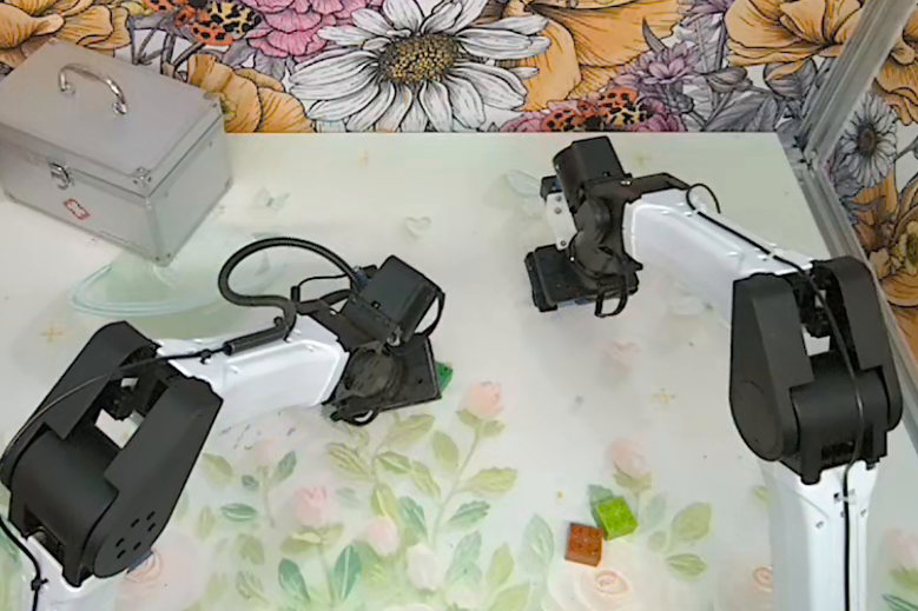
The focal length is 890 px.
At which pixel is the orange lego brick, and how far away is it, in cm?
(583, 545), 86.7 cm
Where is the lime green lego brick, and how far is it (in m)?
(615, 516), 0.889 m
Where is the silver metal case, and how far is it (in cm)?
(125, 147), 103.2 cm
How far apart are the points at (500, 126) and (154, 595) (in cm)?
76.1
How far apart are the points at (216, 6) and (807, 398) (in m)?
0.796
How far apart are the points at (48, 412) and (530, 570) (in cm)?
53.4
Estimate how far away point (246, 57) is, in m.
1.168
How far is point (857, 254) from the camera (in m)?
1.183
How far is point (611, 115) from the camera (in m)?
1.263
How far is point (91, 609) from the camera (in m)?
0.585
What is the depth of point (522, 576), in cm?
86.8
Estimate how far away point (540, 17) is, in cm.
112.3
